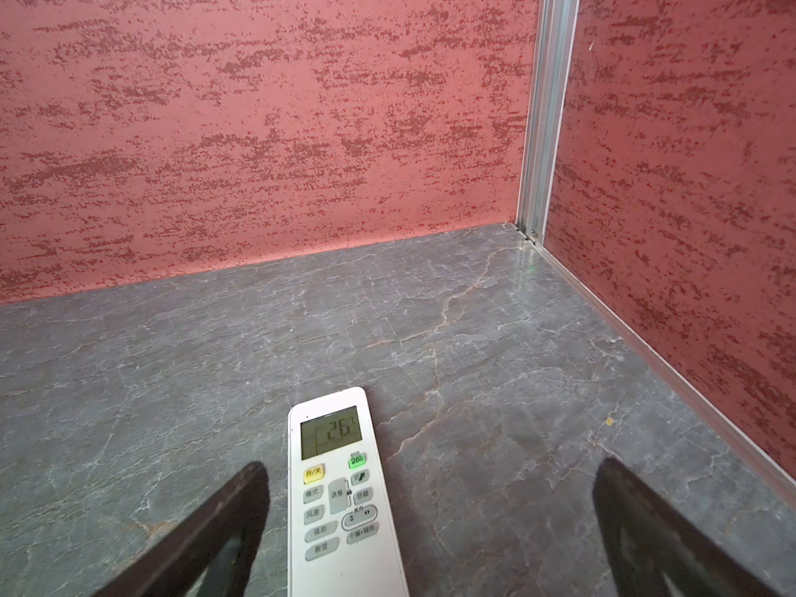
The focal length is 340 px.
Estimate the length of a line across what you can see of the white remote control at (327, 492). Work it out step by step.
Actual size ≈ 5.8 cm
Edge pixels: (288, 492), (386, 492)
Size in the image = 386 - 288 = 98 px
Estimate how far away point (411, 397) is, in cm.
26.0
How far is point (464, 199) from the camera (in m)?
0.493
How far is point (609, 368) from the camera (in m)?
0.270
